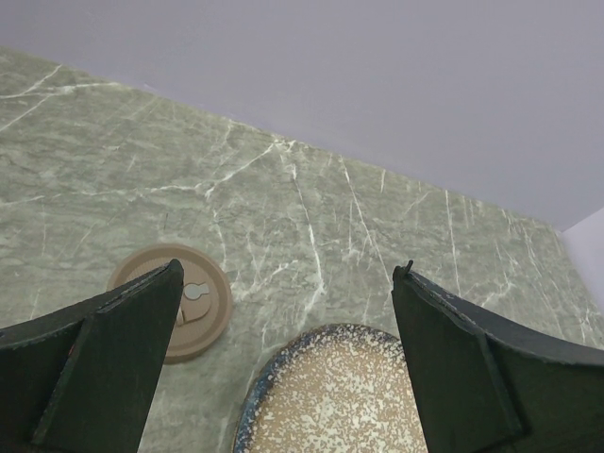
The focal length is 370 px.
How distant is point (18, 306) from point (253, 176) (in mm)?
301

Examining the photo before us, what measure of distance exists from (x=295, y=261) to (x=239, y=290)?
86 mm

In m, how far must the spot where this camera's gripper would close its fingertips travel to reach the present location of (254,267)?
0.284

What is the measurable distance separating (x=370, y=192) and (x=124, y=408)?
0.543 metres

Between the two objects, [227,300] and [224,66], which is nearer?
[227,300]

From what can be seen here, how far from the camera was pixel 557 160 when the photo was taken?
0.688 m

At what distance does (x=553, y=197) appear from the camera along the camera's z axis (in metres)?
0.773

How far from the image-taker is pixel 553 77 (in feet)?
1.798

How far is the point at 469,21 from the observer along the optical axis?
47.5cm

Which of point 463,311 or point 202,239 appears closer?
point 463,311

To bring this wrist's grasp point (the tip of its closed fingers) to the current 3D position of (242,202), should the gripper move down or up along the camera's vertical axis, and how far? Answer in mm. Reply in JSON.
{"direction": "up", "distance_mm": 52}

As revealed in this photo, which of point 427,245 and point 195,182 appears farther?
point 427,245

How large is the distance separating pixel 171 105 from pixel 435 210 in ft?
1.545

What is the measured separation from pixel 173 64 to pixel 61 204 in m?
0.241

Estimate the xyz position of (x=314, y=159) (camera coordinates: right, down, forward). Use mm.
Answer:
(22, -112, 592)

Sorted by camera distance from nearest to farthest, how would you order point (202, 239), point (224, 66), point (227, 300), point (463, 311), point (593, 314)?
1. point (463, 311)
2. point (227, 300)
3. point (202, 239)
4. point (224, 66)
5. point (593, 314)

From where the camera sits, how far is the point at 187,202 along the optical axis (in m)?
0.438

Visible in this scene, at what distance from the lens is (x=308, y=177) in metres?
0.559

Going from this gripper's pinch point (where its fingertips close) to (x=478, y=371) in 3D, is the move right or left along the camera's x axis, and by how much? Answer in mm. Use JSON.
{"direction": "right", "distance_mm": 43}

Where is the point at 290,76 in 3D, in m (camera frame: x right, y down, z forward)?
(-0.015, -0.215, 0.520)

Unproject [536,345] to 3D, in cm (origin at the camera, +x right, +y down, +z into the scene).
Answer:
(4.5, 2.2, 7.0)

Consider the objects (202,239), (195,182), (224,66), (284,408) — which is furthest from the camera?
(224,66)

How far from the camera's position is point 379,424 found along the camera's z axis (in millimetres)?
377

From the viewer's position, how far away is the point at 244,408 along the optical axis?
12.49 inches

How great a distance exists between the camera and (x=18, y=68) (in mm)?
440

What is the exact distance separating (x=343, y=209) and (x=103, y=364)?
479 mm

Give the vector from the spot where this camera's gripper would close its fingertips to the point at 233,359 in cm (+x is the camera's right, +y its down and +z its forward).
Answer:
(-5.9, 10.9, 20.9)
